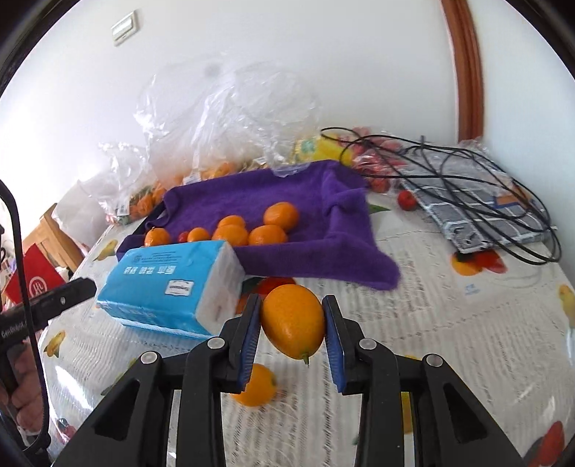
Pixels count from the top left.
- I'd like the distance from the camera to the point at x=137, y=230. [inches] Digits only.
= 12.9
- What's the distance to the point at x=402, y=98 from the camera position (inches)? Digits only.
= 15.9
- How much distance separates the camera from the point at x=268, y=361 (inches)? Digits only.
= 6.3
